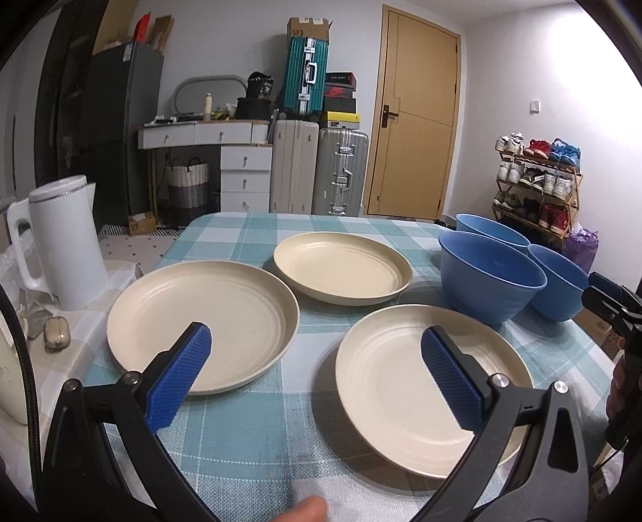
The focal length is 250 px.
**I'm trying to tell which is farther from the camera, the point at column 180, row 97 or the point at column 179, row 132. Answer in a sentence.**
The point at column 180, row 97 is the more distant one.

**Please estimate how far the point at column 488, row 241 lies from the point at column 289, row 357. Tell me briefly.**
Roughly 40 cm.

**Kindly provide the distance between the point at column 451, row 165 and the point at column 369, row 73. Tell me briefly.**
Just about 152 cm.

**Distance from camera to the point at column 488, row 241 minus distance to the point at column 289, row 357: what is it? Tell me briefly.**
Around 13 cm deeper.

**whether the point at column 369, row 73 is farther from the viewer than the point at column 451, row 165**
No

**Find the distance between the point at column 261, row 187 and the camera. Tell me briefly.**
188 cm, roughly.

